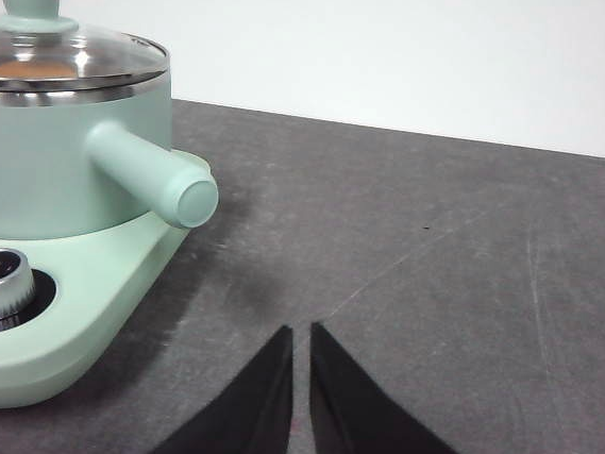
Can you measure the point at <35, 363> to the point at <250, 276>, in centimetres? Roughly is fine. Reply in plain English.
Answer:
The distance of the point at <35, 363> from the point at <250, 276> is about 18 centimeters.
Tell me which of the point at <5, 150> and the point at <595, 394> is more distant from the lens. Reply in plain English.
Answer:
Of the point at <5, 150> and the point at <595, 394>, the more distant from the viewpoint is the point at <595, 394>.
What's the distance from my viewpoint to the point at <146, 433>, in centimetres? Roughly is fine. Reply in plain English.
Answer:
Relative to the camera, the point at <146, 433> sits at a depth of 24 centimeters.
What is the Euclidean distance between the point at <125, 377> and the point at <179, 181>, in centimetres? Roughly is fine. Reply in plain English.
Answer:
In the real scene, the point at <125, 377> and the point at <179, 181> are separated by 13 centimeters, point to point.
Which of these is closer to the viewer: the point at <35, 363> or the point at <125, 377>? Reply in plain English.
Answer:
Between the point at <125, 377> and the point at <35, 363>, the nearer to the camera turns out to be the point at <35, 363>.
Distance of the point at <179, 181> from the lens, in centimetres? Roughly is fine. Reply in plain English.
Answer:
The point at <179, 181> sits 22 centimeters from the camera.
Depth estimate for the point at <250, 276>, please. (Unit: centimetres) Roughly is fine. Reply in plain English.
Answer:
The camera sees the point at <250, 276> at a depth of 37 centimeters.
